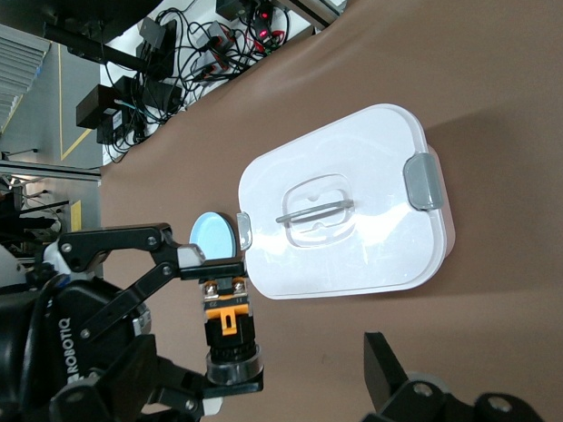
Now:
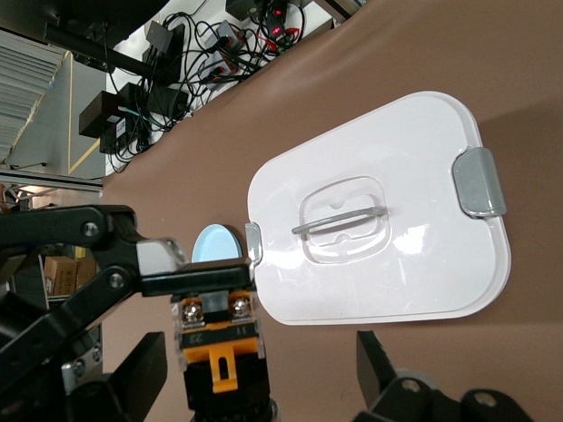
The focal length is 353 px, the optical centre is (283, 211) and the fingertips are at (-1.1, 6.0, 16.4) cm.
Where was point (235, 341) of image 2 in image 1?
[235, 306]
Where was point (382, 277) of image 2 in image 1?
[349, 258]
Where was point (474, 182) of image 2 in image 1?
[419, 182]
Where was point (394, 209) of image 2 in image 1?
[359, 202]
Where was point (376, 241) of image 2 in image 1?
[345, 229]
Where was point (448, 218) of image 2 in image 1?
[399, 210]
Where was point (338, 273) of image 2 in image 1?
[314, 255]
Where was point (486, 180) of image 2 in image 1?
[428, 179]
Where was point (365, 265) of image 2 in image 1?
[336, 248]
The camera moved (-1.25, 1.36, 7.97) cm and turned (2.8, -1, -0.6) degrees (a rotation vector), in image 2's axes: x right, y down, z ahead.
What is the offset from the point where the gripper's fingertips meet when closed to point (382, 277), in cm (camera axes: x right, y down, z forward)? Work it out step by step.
Same point in image 1: (349, 258)
Lens distortion: small
Corrected for the turn = (349, 258) rotated by (-2.8, 1, 0.6) degrees = (355, 277)
Shift in x = 355 - 382 = -27 px
Pixels from centre = 355 - 283 = 72 px
Depth = (focal length * move right - pixels from centre * move ahead) / shift = (353 * (-1.25) - 72 * 7.97) / (-27) = (-441.25 - 573.84) / (-27) = -1015.09 / (-27) = 37.6 cm
Right of the camera = (x - centre x) * depth / focal length = (382 - 283) * 37.6 / 353 = 10.5 cm
Down from the camera = (y - centre y) * depth / focal length = (277 - 211) * 37.6 / 353 = 7.0 cm
Offset = (right, down, depth) - fingertips = (10.5, 7.0, 37.6) - (-1.1, 6.0, 16.4) = (11.6, 1.0, 21.2) cm
Would closing now pinch that exact spot? no
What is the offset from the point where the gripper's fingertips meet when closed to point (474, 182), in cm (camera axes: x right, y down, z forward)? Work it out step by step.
Same point in image 1: (419, 182)
Lens distortion: small
Corrected for the turn = (419, 182) rotated by (-2.8, 1, 0.6) degrees = (426, 201)
Shift in x = 426 - 474 = -48 px
Pixels from centre = 426 - 283 = 143 px
Depth = (focal length * move right - pixels from centre * move ahead) / shift = (353 * (-1.25) - 143 * 7.97) / (-48) = (-441.25 - 1139.71) / (-48) = -1580.96 / (-48) = 32.9 cm
Right of the camera ≈ 18.0 cm
Down from the camera ≈ -2.7 cm
Offset = (right, down, depth) - fingertips = (18.0, -2.7, 32.9) - (-1.1, 6.0, 16.4) = (19.1, -8.7, 16.5) cm
Would closing now pinch that exact spot? no
